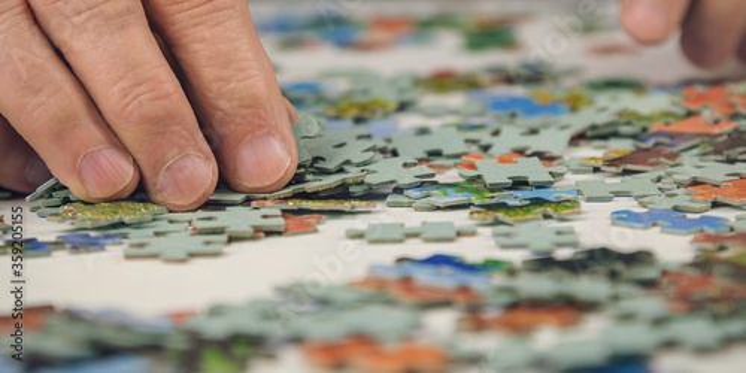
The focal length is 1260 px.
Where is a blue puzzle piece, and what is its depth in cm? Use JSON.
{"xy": [670, 221], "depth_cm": 24.6}
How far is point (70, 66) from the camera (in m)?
0.258
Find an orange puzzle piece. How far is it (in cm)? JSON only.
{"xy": [419, 291], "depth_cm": 22.0}
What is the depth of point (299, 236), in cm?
25.0
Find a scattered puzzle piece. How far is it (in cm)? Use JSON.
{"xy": [417, 232], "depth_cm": 24.6}
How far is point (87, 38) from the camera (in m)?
0.253
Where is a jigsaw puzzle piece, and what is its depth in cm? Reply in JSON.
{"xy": [314, 205], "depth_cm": 26.2}
